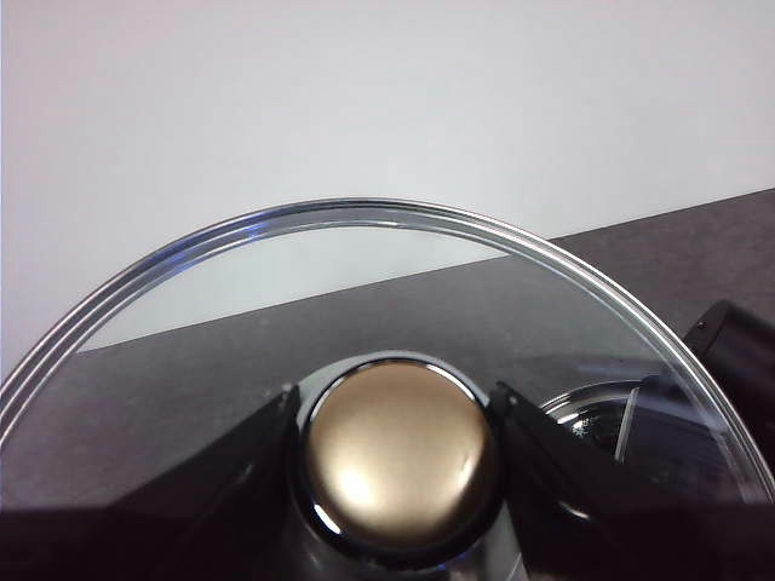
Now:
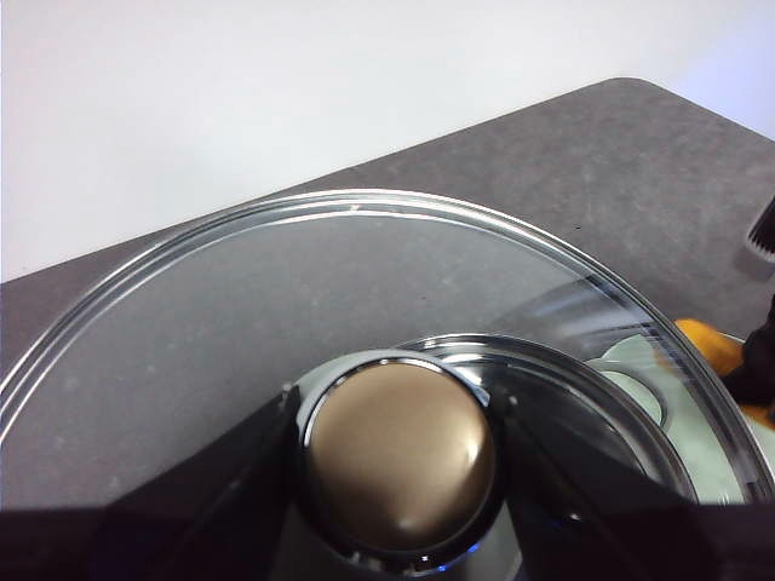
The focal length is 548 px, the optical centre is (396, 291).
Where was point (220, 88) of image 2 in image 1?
[460, 165]
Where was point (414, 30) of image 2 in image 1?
[637, 120]
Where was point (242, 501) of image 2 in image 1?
on the gripper
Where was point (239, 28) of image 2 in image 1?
[483, 118]
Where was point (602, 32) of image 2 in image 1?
out of view
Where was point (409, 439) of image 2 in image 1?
moved
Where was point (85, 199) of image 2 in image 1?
[346, 243]
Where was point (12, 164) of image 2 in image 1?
hidden
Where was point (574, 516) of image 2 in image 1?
on the gripper
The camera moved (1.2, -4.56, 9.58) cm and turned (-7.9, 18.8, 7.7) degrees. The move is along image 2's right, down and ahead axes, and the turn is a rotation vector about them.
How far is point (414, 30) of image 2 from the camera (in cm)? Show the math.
Same point in image 1: (637, 120)
Lens distortion: small
Corrected for the turn = (637, 120) rotated by (7.9, -18.8, -7.7) degrees = (422, 31)
Parallax in x = 422 - 414 = 8 px, too small to triangulate
Estimated depth ≈ 73.1 cm
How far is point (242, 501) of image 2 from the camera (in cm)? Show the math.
Same point in image 1: it moves with the camera, so can't triangulate
Estimated depth ≈ 9.2 cm
